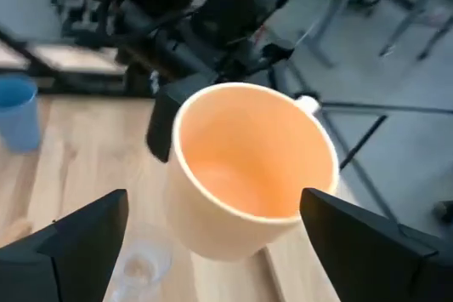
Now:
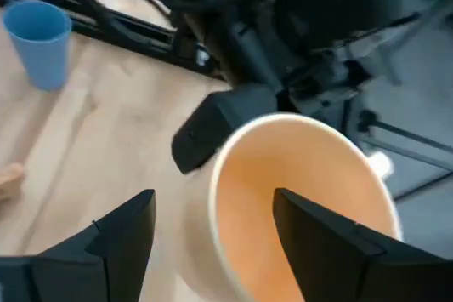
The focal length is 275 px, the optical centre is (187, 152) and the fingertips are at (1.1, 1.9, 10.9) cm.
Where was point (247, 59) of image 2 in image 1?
[185, 64]
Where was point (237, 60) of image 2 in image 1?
[179, 69]
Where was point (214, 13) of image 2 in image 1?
[149, 40]
